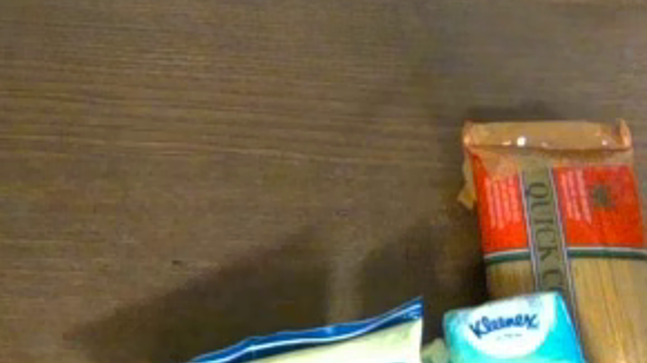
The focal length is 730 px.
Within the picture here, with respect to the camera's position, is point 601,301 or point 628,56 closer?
point 601,301

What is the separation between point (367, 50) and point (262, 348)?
0.186m

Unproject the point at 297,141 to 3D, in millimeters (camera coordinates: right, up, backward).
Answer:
(-15, 21, -393)

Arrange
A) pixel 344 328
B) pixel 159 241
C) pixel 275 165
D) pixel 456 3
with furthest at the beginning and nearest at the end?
pixel 456 3 → pixel 275 165 → pixel 159 241 → pixel 344 328

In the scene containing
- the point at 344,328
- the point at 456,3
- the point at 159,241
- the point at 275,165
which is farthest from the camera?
the point at 456,3

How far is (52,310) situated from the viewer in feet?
1.095

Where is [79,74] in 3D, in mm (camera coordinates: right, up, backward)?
(-130, 57, -371)

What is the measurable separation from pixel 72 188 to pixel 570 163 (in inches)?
9.97

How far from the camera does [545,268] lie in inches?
14.88

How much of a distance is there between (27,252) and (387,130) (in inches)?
7.93

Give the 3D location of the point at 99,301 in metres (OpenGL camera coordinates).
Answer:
(-0.110, -0.059, -0.341)

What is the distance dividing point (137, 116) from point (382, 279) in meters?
0.153

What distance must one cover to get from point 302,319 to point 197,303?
2.10 inches

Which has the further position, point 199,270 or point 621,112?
point 621,112

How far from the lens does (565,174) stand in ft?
1.291

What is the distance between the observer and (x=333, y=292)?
37.4 centimetres

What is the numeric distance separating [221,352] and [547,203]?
0.182m

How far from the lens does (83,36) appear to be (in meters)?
0.378

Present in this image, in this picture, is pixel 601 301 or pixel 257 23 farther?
pixel 257 23

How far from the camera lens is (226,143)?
0.382m

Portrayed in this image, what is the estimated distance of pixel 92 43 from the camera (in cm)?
37.8

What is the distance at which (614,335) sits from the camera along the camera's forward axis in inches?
14.68

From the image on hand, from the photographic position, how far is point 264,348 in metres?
0.318
